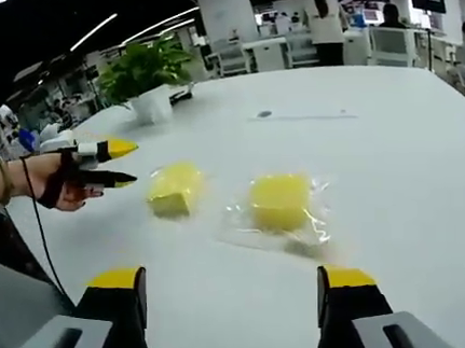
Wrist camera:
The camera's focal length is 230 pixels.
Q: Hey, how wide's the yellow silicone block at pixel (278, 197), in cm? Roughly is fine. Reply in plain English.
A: In reality, the yellow silicone block at pixel (278, 197) is 7 cm wide.
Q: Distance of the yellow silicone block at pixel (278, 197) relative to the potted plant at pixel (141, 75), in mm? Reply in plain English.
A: Taking depth into account, the potted plant at pixel (141, 75) and the yellow silicone block at pixel (278, 197) are 652 mm apart.
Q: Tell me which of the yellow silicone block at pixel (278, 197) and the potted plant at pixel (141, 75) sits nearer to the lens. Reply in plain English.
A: Comparing the yellow silicone block at pixel (278, 197) with the potted plant at pixel (141, 75), the nearer to the camera is the yellow silicone block.
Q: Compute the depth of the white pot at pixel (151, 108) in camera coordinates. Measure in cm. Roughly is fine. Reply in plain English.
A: From the viewpoint of this photo, the white pot at pixel (151, 108) is 79 cm away.
